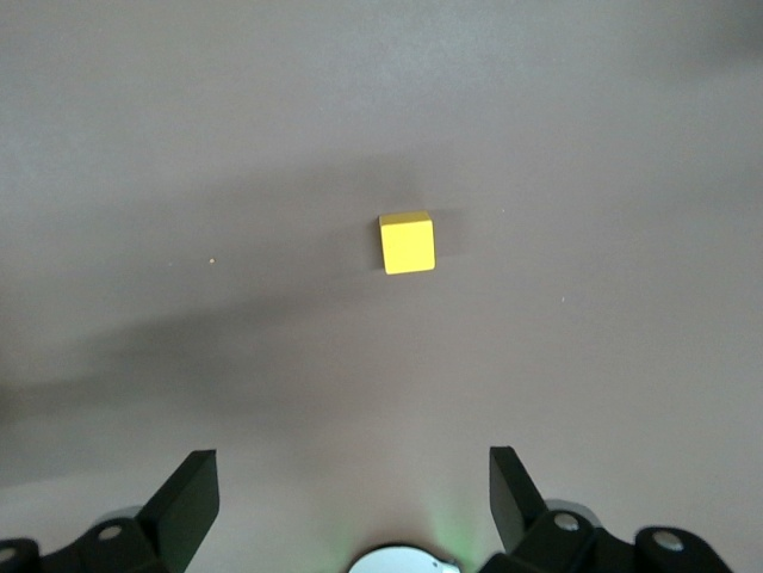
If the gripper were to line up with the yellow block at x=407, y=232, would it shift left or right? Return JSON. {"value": "right"}
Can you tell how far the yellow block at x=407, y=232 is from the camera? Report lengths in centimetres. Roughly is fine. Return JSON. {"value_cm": 44}
